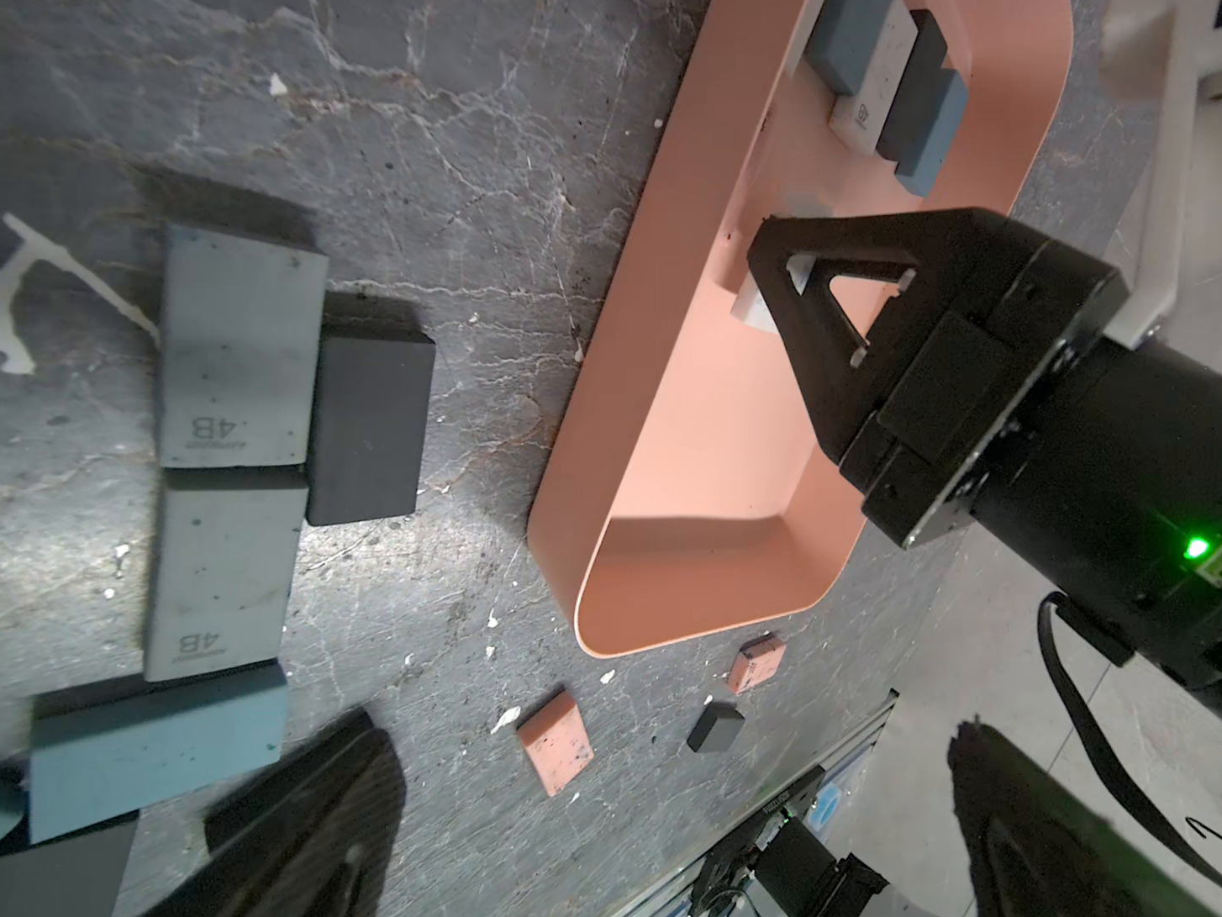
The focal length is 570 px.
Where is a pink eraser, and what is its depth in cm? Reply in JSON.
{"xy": [555, 738], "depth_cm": 23.3}
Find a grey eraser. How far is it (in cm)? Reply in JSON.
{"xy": [240, 318], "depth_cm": 10.8}
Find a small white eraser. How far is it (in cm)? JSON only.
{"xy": [857, 112], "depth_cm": 20.8}
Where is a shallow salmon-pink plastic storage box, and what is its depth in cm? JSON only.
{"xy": [694, 518], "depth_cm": 25.4}
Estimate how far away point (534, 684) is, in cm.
22.6
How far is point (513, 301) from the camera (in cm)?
15.6
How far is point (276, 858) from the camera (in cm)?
6.8
